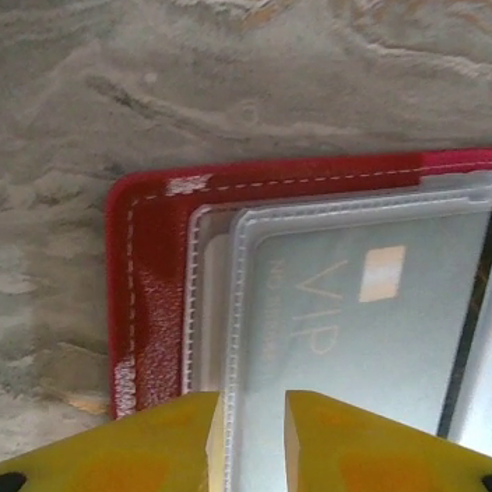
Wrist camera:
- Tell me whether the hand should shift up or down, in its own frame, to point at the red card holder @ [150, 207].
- Up
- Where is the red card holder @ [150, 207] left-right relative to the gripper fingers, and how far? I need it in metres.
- Left by 0.016 m
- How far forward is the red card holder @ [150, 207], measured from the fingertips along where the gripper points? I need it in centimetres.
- 1.0 cm
